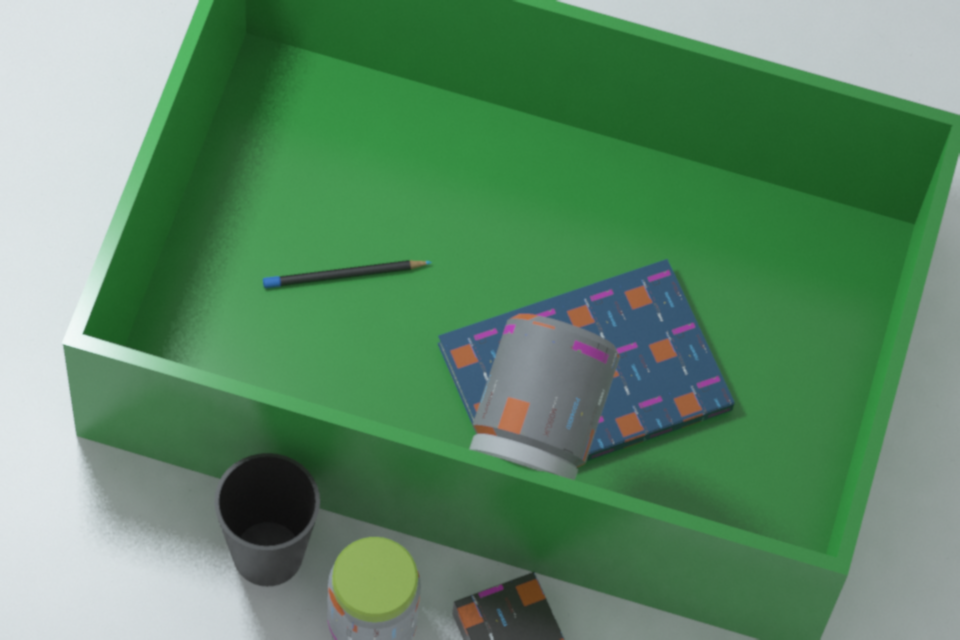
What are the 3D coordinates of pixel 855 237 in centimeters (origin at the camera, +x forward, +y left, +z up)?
(263.4, -30.8, 6.8)

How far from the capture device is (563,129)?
2664mm

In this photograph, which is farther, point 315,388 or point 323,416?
point 315,388

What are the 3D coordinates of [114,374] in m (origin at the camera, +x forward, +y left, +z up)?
(2.393, 0.272, -0.041)

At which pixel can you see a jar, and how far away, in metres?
(544, 395), 2.347 metres

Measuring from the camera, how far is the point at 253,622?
246.4cm

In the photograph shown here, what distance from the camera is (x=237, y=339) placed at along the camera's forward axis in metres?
2.564

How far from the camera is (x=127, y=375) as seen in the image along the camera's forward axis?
238.8 centimetres

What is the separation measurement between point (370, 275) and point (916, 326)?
17.49 inches

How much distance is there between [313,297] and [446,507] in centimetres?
24.6

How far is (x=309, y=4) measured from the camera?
2617 millimetres

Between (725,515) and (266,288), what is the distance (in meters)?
0.411

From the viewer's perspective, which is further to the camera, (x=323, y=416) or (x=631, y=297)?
(x=631, y=297)

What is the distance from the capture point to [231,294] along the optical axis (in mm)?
2581

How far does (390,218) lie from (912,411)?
0.450m

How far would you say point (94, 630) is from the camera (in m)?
2.454

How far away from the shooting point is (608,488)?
252.5 centimetres
